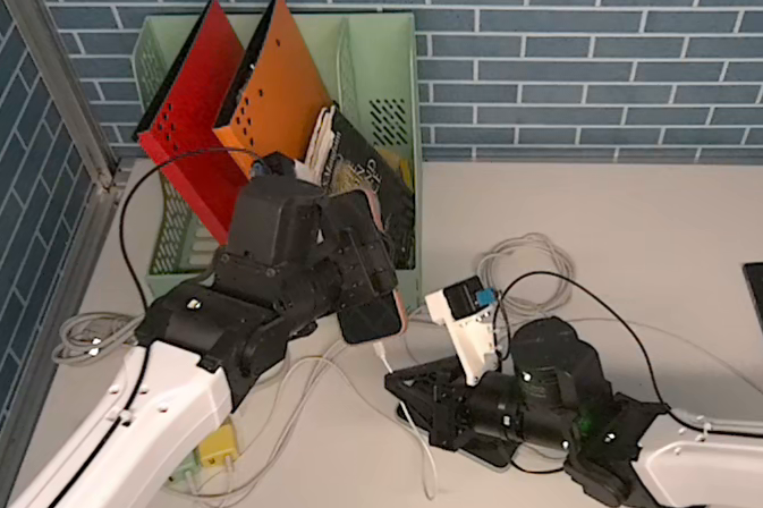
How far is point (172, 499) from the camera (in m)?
0.896
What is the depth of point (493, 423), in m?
0.739
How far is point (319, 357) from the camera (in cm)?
100.7
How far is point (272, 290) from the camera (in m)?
0.591
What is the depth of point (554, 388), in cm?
67.1
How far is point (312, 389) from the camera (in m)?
0.989
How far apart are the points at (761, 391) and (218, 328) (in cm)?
69.9
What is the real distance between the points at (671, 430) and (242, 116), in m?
0.522
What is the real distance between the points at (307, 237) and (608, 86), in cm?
66.5
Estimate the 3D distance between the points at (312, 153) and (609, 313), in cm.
38.0
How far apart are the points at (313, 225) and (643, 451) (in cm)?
30.4
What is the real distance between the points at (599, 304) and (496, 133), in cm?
47.9
